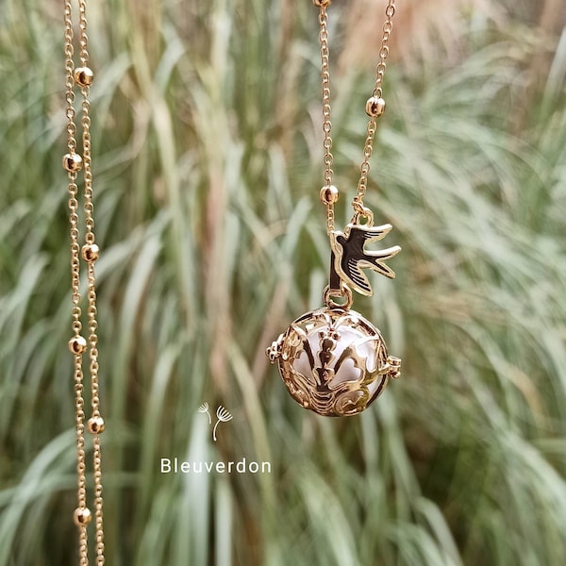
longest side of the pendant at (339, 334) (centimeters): 3.4
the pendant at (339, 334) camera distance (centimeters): 18.9
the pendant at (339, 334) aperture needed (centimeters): 2.0
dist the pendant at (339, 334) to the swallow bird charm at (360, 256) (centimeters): 1.4
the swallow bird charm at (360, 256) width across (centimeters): 1.2
